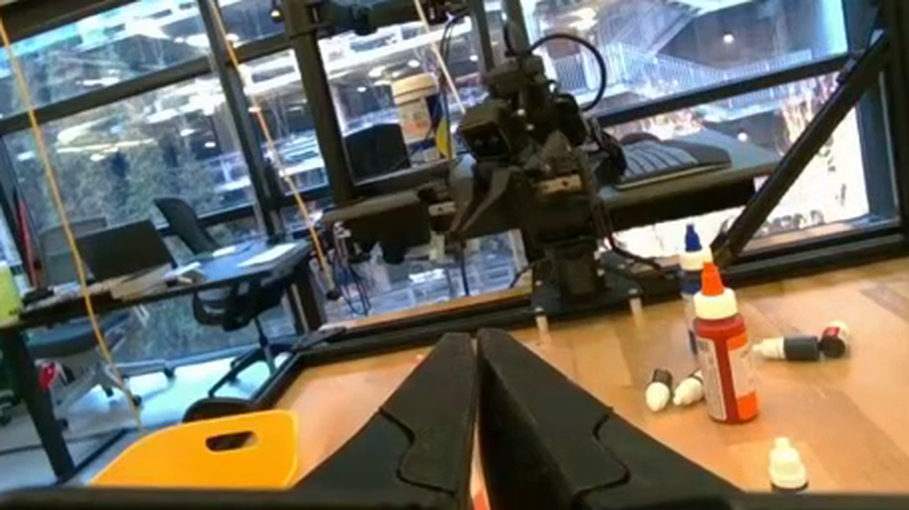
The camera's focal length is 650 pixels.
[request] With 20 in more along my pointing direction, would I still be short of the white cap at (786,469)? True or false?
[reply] false
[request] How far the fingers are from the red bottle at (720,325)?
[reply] roughly 15.7 in
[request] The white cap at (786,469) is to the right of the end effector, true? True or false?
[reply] true
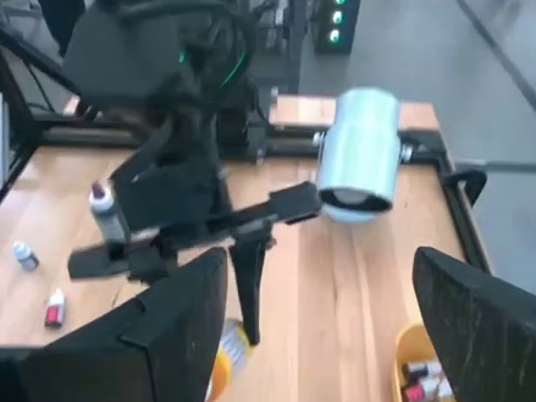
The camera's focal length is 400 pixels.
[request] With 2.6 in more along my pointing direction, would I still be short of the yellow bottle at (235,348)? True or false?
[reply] true
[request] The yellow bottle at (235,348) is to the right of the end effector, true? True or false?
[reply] false
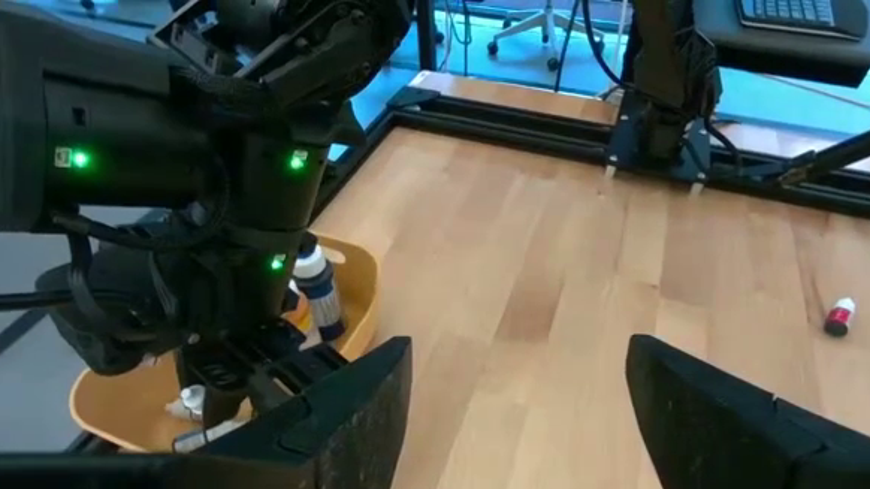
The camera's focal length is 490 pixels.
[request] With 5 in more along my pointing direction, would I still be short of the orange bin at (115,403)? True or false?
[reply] true
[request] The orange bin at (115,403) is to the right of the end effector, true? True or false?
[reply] false
